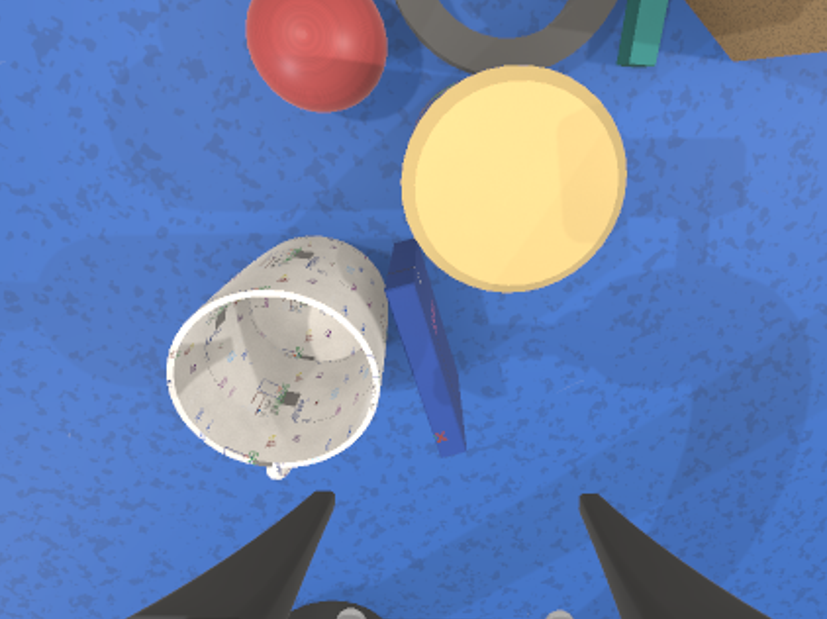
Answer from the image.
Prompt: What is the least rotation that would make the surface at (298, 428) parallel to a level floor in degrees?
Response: 90

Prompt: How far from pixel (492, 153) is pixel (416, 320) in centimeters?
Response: 9

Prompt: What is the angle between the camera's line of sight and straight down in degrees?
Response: 25

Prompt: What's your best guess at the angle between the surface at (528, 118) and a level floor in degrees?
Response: 0

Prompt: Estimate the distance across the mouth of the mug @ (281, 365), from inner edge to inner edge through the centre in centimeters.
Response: 8

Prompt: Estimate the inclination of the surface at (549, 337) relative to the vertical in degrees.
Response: 90

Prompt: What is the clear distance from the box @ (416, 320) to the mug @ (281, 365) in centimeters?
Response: 1

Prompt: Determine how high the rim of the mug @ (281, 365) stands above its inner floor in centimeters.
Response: 8

